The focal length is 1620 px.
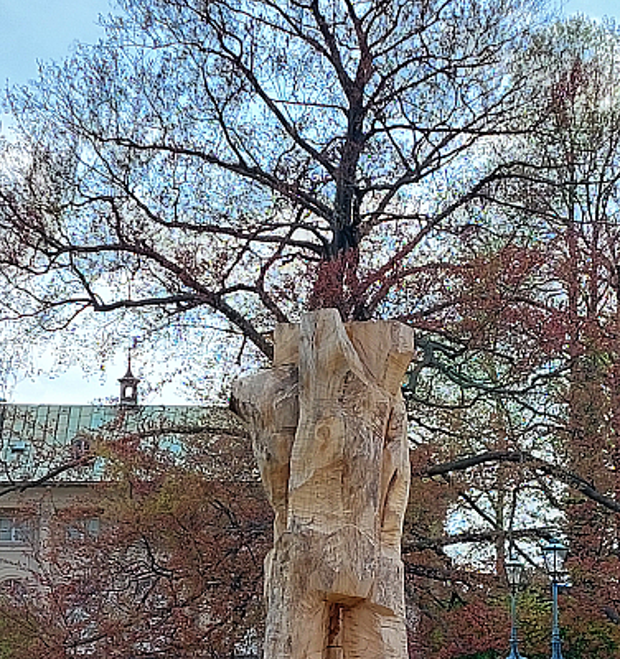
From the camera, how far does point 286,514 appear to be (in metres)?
14.5

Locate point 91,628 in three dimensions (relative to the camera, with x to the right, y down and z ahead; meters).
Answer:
(-4.30, 5.89, 31.87)

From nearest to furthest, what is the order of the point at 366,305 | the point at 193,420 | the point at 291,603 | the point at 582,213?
1. the point at 291,603
2. the point at 366,305
3. the point at 193,420
4. the point at 582,213

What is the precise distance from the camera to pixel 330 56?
3035 centimetres

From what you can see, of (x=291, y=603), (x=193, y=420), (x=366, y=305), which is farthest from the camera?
(x=193, y=420)

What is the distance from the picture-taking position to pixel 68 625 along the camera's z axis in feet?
105

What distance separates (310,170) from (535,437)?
6843 mm

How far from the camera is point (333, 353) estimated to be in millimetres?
14365

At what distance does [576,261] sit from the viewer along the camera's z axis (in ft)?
97.4

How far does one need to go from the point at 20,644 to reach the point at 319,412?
2112cm

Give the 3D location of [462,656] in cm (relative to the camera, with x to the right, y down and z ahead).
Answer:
(343, 735, 3629)

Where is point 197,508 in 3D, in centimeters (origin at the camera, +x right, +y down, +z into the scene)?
(-209, 331, 2998)

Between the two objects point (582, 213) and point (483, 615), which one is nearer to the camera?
point (483, 615)

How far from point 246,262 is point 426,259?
3.36m

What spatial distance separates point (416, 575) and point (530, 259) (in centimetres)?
726

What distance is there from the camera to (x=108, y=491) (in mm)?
34311

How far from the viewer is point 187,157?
2982 centimetres

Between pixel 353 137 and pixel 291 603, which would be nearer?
pixel 291 603

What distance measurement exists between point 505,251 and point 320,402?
47.3 ft

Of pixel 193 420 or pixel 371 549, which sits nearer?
pixel 371 549

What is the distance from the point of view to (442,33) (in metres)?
30.1

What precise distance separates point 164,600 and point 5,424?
15.4ft

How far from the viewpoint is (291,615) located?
14.1 meters
